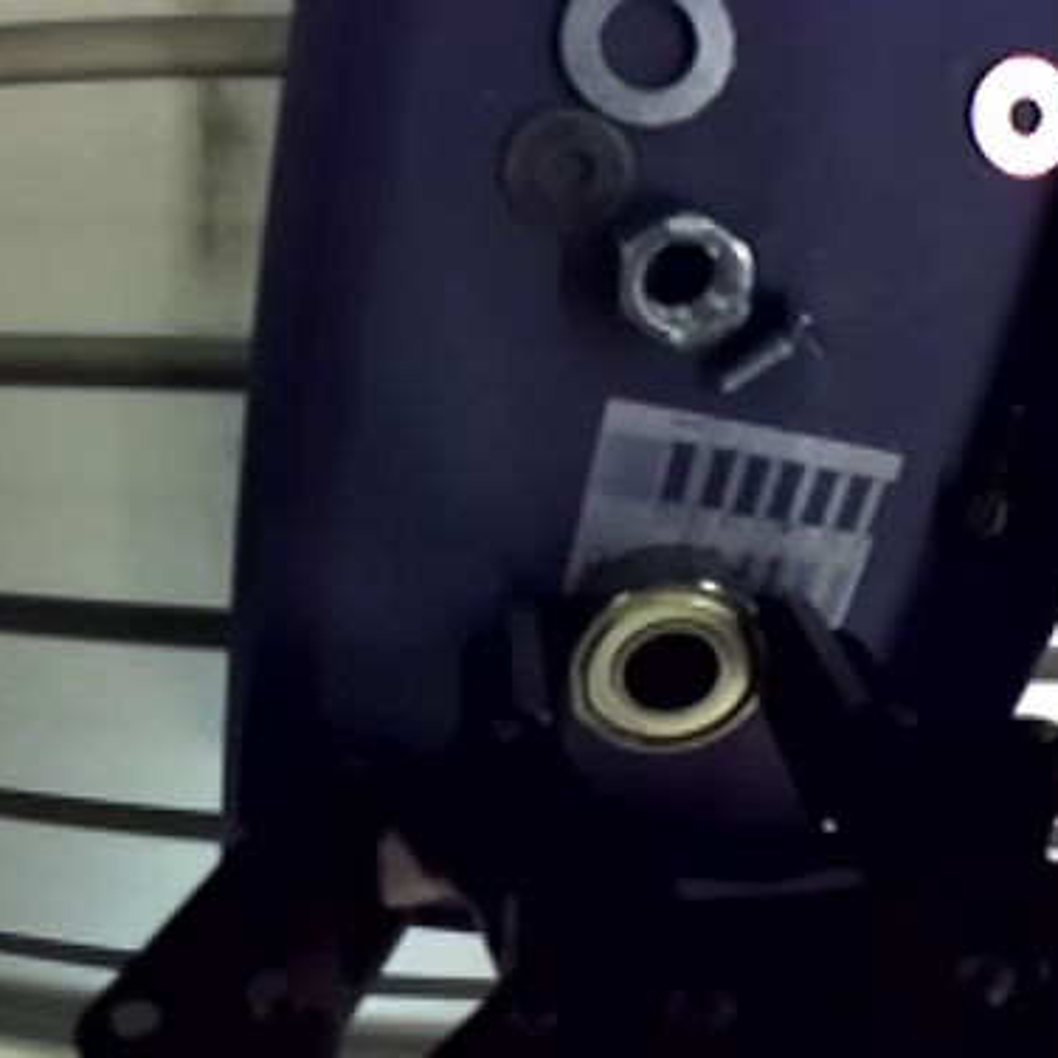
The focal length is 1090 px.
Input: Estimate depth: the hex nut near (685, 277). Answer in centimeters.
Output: Around 14.5 centimeters.
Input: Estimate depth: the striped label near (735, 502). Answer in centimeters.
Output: Around 16.9 centimeters.
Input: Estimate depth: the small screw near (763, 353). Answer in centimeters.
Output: Around 15.1 centimeters.
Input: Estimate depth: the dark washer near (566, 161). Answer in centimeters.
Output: Around 14.2 centimeters.
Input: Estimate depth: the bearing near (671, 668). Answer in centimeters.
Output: Around 17.7 centimeters.
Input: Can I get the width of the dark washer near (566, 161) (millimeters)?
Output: I'd estimate 18 millimeters.
